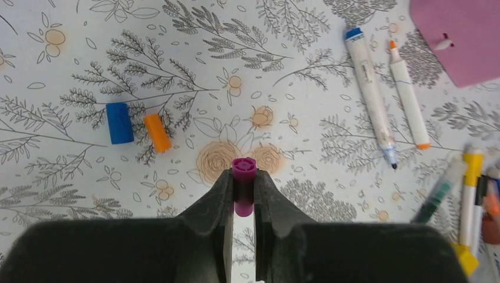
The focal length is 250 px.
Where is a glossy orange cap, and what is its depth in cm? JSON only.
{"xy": [155, 127], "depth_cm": 20.0}
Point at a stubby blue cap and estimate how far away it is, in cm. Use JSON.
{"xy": [117, 110], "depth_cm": 19.0}
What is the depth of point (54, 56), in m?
0.189
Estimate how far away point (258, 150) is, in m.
0.228
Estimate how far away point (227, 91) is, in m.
0.217
